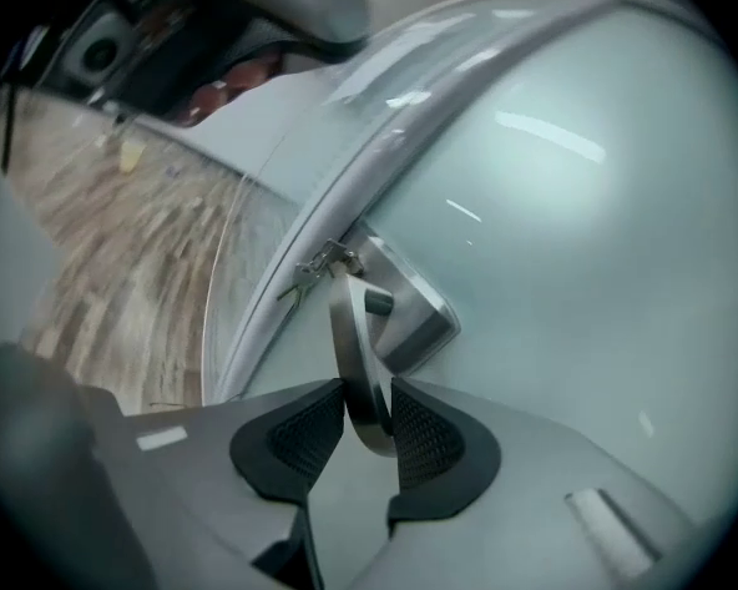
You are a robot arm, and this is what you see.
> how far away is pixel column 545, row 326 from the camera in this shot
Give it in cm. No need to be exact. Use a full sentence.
The depth at pixel column 545, row 326 is 8 centimeters.
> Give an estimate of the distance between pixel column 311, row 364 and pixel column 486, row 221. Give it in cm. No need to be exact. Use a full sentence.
The actual distance between pixel column 311, row 364 and pixel column 486, row 221 is close to 20 centimeters.
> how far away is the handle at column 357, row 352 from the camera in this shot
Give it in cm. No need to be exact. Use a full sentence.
The range from the camera to the handle at column 357, row 352 is 10 centimeters.
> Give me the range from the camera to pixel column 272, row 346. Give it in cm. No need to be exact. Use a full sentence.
The distance between the lens and pixel column 272, row 346 is 24 centimeters.
